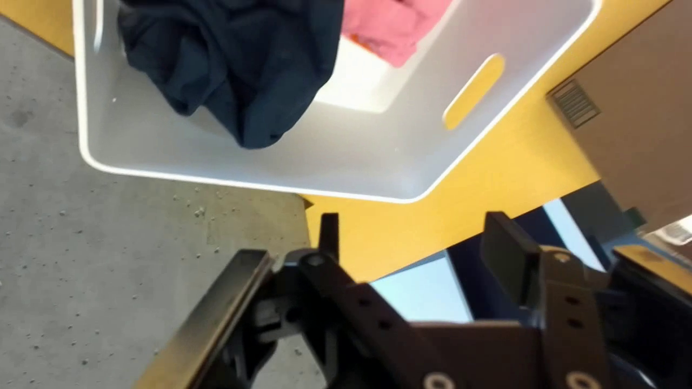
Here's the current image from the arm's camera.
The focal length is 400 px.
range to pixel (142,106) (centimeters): 41.1
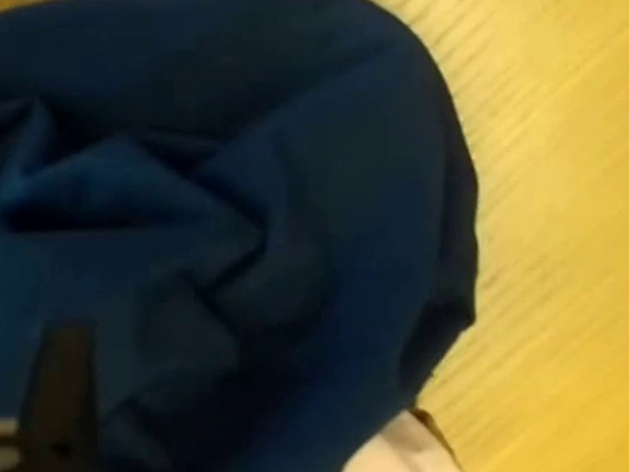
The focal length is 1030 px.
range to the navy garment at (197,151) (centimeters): 29.8
